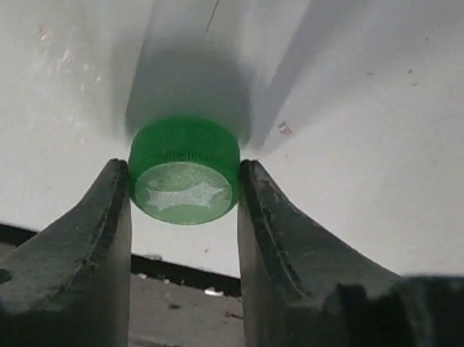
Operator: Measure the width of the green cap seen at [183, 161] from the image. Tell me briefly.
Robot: The green cap seen at [183, 161] measures 1.0 inches across.
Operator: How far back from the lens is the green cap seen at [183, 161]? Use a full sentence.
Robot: From where the picture was taken, the green cap seen at [183, 161] is about 5.1 inches away.
